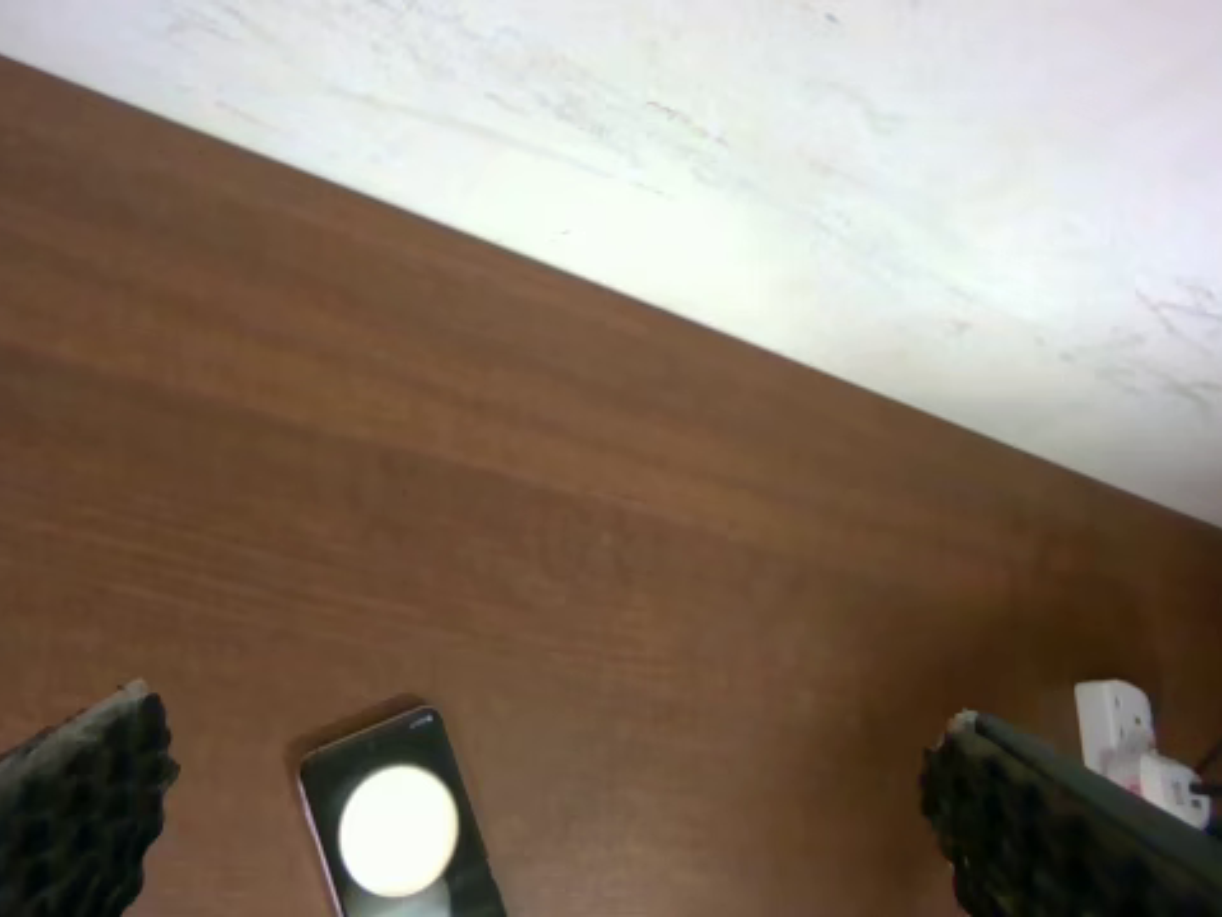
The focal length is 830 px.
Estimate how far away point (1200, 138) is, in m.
0.395
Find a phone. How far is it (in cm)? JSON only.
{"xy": [380, 780], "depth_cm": 38.5}
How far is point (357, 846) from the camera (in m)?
0.372
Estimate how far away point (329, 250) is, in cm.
46.4
